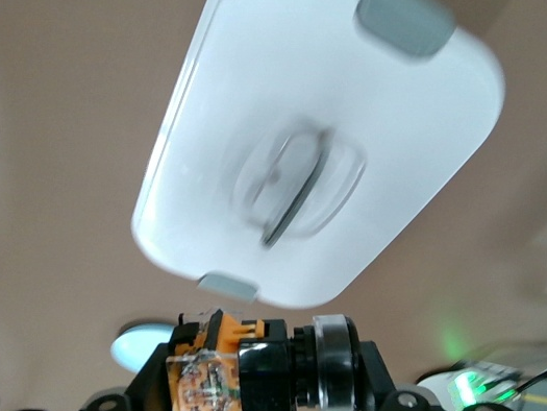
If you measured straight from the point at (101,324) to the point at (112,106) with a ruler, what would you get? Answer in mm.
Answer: 473 mm
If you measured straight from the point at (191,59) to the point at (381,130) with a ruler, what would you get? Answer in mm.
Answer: 152 mm
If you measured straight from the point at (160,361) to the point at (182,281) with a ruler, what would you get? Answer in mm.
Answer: 558 mm
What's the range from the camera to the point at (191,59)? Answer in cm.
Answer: 29.0 cm
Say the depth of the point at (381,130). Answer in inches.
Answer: 12.3 in
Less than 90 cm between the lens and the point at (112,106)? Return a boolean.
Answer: true
